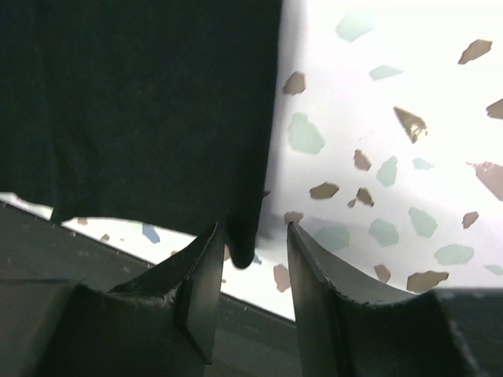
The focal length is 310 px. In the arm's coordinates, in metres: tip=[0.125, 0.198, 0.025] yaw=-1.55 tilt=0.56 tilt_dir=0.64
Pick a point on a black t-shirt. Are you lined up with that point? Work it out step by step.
Black t-shirt: at (137, 104)
Going straight down, the gripper lands at: (266, 213)
Offset right in the picture ≈ -0.066 m
Offset up in the picture ≈ 0.054 m
Picture right, in the arm's axes = (cos(yaw), sin(yaw)) = (cos(-1.55), sin(-1.55)) = (0.021, -1.000)
Picture up, in the arm's axes = (-sin(yaw), cos(yaw)) = (1.000, 0.021)
Move = offset right · picture right + offset up · picture up = -0.066 · (0.021, -1.000) + 0.054 · (1.000, 0.021) = (0.053, 0.067) m
Goal = tip + move = (0.125, 0.198) + (0.053, 0.067) = (0.178, 0.265) m
Distance to move = √(0.053² + 0.067²) = 0.085 m
Lined up (within 0.02 m)? 0.085 ≥ 0.02, so no
